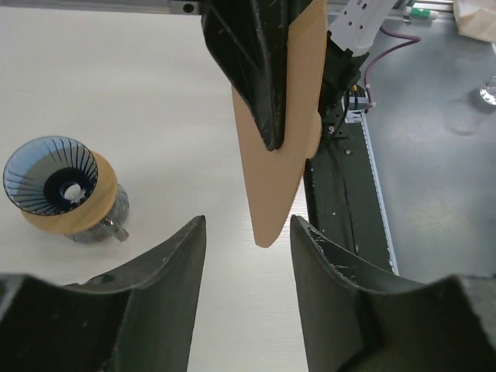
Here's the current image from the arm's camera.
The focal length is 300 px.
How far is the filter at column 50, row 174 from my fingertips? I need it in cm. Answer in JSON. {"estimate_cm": 35.6}
